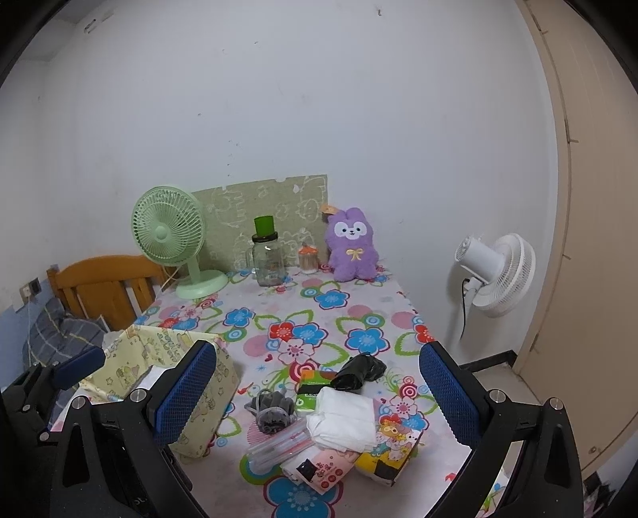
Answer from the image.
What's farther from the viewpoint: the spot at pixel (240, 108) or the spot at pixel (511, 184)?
The spot at pixel (511, 184).
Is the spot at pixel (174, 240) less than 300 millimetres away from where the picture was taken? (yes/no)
No.
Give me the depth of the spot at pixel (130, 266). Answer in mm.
750 millimetres.
